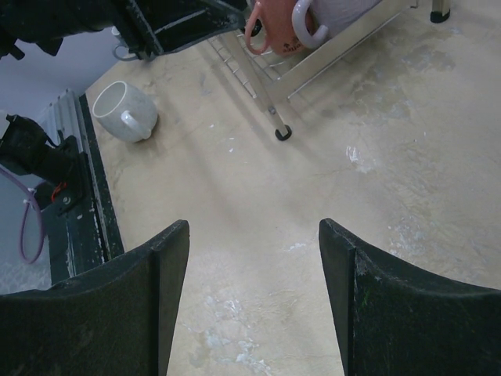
Operator: If the mug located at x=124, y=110 gets towed away from the middle of the image, which side goes last, right or left?
1: left
2: right
Robot: 2
Operator: Suppose the mug gets packed so it sits right over the cup. In the photo, does the mug move left or right?
1: left
2: right
Robot: 2
